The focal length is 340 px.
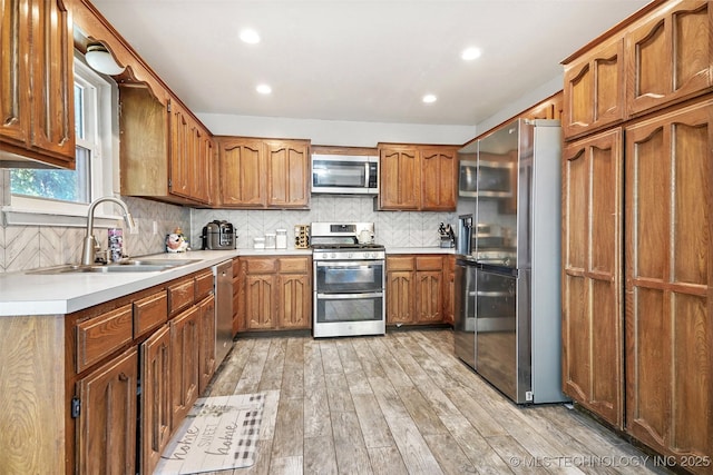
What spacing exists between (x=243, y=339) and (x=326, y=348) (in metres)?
0.97

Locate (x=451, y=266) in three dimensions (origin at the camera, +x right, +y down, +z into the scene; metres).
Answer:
(1.13, 0.34, 4.05)

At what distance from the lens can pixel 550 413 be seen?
215 cm

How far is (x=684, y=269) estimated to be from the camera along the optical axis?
1456mm

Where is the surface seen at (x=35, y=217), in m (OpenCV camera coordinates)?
(-1.65, -0.10, 1.75)

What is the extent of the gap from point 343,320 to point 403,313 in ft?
2.43

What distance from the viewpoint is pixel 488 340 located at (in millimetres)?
2555

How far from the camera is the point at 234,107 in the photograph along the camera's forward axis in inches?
152

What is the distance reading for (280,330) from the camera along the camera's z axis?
378cm

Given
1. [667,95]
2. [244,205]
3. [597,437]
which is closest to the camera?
[667,95]

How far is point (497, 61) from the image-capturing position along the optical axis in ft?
9.22

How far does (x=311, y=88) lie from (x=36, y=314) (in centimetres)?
294

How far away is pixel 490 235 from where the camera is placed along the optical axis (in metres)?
2.51

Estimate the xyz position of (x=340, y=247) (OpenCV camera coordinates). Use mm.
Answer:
(-185, 115, 3908)

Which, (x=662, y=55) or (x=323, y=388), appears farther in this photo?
(x=323, y=388)

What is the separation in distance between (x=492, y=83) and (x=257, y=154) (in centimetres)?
259

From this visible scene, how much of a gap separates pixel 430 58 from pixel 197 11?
169cm

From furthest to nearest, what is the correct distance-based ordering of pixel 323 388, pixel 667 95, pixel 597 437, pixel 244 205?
1. pixel 244 205
2. pixel 323 388
3. pixel 597 437
4. pixel 667 95

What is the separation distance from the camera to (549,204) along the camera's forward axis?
2219 millimetres

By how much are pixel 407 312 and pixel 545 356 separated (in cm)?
188

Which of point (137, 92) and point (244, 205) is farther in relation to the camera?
point (244, 205)

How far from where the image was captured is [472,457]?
1707mm

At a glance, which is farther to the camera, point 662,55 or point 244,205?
point 244,205
